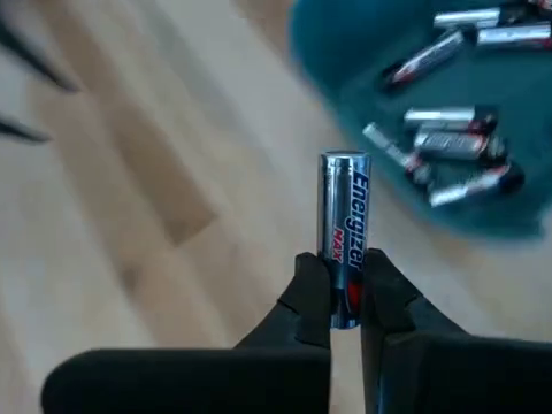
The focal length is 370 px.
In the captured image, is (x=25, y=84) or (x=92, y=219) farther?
(x=25, y=84)

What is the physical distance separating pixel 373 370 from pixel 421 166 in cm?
16.7

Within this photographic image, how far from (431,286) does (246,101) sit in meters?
0.166

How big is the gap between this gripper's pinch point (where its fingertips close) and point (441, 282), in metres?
0.123

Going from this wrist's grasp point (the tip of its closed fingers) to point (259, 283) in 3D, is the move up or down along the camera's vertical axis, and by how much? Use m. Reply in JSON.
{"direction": "down", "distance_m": 0.027}

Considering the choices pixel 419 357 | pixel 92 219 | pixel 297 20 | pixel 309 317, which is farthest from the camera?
pixel 92 219

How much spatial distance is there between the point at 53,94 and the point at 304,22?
22.9 cm

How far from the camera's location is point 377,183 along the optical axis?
22.3 cm

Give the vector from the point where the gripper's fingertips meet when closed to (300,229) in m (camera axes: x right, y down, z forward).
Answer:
(0.001, -0.006, 0.121)

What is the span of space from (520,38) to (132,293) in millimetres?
280

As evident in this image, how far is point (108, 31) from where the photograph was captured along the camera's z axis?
30.2 cm

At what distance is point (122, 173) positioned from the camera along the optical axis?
27.1 cm

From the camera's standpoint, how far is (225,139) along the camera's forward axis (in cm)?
25.5

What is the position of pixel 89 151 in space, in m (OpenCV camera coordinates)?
(-0.138, -0.041, 0.282)

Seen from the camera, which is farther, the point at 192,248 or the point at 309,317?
the point at 192,248

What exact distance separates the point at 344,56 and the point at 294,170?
0.239 feet

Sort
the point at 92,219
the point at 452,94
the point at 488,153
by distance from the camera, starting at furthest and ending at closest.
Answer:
the point at 92,219 → the point at 452,94 → the point at 488,153

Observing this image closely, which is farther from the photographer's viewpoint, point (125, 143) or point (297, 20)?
point (125, 143)

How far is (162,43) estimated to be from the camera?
11.26 inches

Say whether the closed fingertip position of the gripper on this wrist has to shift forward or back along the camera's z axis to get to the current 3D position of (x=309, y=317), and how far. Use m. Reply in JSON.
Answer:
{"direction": "back", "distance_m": 0.039}

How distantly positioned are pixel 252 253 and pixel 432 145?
0.403 feet

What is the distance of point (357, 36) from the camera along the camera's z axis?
209mm

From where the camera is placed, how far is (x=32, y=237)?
279 millimetres

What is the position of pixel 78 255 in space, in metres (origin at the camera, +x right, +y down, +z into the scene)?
(-0.138, 0.034, 0.265)

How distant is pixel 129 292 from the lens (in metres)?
0.250

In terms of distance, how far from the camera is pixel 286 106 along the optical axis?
24.9 centimetres

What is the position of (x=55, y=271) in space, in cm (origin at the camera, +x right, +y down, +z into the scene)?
(-15.5, 4.6, 26.7)
